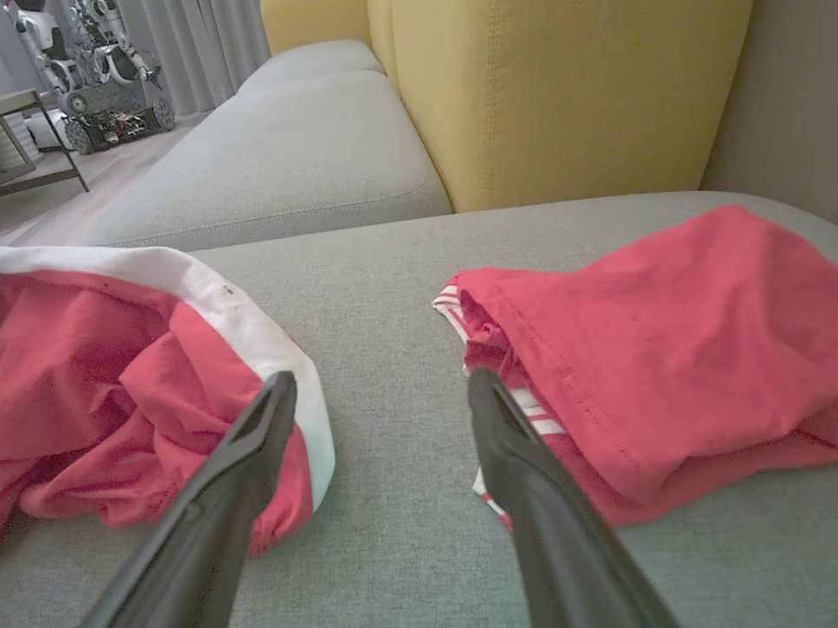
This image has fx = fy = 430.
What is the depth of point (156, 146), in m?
2.65
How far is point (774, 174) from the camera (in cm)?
46.1
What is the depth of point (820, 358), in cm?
18.1
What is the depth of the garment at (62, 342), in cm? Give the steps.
Physical size ≈ 13.0 cm
Endpoints: (55, 247), (76, 515)
Apparent size = √((76 - 55)² + (515 - 247)²) = 269 px
Depth = focal length × physical size / apparent size = 430 × 13.0 / 269 = 20.8 cm
